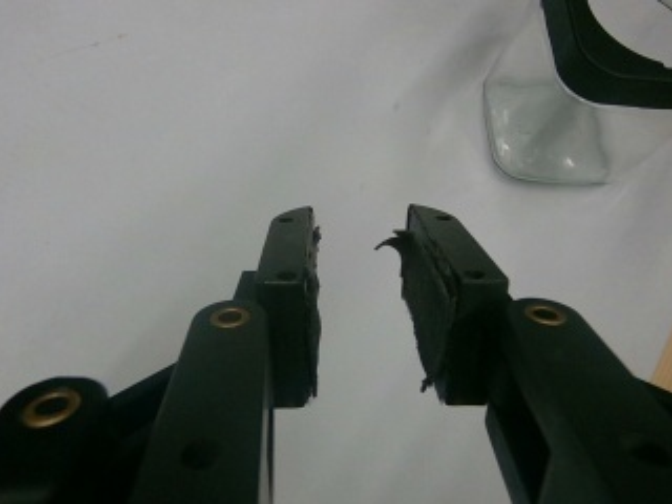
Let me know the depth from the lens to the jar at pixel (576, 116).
~24.8 centimeters

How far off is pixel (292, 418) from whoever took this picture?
~18.6 centimeters

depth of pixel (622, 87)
~16.3 centimeters

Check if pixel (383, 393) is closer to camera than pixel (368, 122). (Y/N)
Y

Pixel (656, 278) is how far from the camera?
~23.0 centimeters

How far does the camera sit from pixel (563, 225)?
~23.4 centimeters

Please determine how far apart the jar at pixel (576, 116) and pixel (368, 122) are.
~11.3 centimeters

